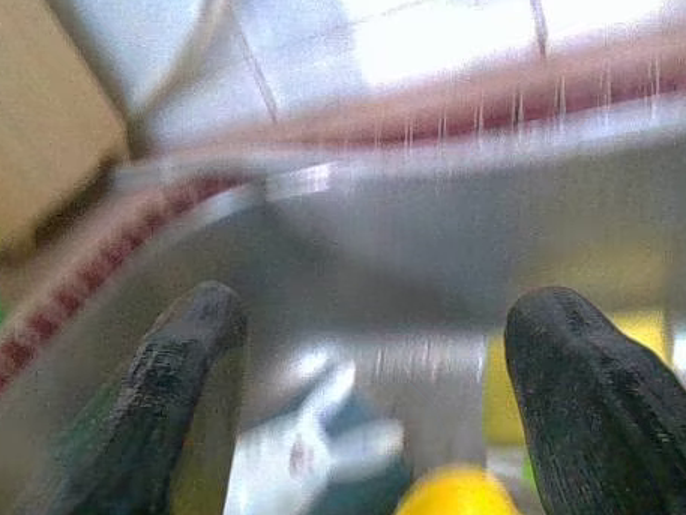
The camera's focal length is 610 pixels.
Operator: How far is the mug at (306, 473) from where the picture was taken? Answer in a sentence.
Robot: It's about 27.9 centimetres away.
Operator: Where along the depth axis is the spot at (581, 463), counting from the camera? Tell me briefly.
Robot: 7.3 centimetres or so.
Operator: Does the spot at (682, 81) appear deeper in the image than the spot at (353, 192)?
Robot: No
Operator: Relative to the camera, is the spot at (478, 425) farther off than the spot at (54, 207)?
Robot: No
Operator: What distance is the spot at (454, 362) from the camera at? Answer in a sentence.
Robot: Its depth is about 36.0 centimetres.
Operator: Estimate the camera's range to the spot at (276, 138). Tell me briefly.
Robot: Roughly 38.7 centimetres from the viewpoint.
